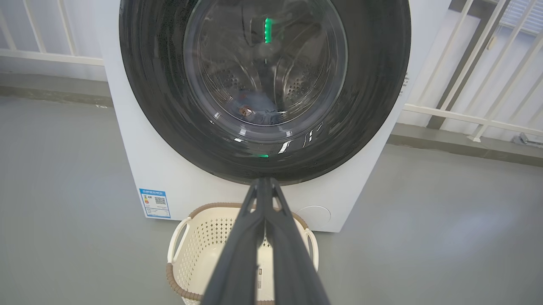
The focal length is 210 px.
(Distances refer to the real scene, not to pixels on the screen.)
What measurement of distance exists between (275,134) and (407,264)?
1.776 ft

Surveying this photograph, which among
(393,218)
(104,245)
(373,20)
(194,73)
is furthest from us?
(393,218)

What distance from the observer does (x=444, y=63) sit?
1.153 meters

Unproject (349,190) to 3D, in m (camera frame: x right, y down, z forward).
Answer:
(0.203, 0.110, 0.526)

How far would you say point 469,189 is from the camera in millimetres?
959

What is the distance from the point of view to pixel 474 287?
53.1 centimetres

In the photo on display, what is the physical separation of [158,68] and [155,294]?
1.542ft

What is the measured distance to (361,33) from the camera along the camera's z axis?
0.316 m

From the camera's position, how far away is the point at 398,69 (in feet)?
1.073

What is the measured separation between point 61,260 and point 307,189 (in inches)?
24.14

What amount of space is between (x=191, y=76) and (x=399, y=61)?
0.363 meters

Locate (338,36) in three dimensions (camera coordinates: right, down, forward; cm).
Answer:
(11.4, -18.8, 33.9)

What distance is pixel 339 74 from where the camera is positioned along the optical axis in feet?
1.213

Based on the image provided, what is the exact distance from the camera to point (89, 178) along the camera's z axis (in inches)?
26.67

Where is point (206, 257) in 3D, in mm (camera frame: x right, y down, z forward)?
(-163, 281, 521)

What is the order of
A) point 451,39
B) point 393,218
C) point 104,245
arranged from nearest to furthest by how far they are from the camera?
1. point 104,245
2. point 393,218
3. point 451,39

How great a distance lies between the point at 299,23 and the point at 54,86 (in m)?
1.341

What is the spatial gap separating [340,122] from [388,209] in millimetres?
563

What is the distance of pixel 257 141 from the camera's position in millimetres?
444

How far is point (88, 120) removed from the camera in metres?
0.962

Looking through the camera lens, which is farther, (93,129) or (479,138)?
(479,138)

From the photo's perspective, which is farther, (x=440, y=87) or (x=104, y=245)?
(x=440, y=87)
